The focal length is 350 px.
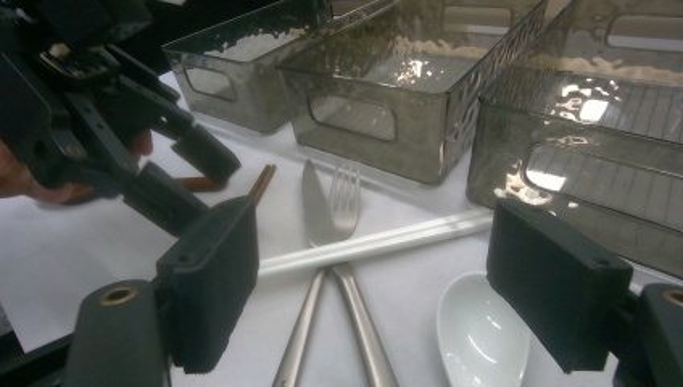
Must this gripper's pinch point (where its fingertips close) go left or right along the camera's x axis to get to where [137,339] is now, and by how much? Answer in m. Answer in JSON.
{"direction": "left", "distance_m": 0.039}

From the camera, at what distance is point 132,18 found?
17.4 cm

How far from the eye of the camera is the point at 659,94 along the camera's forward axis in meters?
0.333

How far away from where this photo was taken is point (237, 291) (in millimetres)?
83

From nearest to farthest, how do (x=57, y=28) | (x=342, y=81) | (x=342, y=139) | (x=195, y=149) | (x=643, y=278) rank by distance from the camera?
(x=57, y=28)
(x=643, y=278)
(x=195, y=149)
(x=342, y=81)
(x=342, y=139)

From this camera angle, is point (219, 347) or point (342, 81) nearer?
point (219, 347)

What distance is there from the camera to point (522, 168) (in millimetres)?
203

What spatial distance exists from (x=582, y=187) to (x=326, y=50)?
24.6cm

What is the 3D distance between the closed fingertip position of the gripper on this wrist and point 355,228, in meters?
0.134

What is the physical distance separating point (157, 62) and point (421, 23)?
42.6cm

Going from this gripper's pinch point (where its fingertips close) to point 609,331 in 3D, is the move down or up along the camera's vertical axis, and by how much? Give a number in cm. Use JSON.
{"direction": "down", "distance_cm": 1.7}

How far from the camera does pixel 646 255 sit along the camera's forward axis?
18.6 cm

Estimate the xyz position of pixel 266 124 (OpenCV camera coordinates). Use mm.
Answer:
(-75, -69, 354)

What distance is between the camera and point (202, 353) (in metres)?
0.068

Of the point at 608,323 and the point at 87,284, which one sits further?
the point at 87,284

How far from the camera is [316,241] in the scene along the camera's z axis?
230mm

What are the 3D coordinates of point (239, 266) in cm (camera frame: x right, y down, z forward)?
(-2.4, 1.8, 8.4)

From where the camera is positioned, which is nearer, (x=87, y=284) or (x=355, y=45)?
(x=87, y=284)

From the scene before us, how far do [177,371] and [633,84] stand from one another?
1.527 ft

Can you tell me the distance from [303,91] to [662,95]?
1.113 feet

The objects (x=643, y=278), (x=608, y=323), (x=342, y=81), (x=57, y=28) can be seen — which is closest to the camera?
(x=608, y=323)

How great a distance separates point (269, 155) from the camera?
0.331 metres

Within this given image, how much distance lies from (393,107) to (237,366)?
0.184 meters

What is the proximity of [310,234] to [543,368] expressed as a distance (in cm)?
14.6

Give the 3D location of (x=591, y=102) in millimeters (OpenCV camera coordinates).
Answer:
(244, -89, 337)

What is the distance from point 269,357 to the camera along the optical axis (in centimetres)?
18.2

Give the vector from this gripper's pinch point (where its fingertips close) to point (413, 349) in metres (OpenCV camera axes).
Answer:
(0.028, 0.072, 0.064)
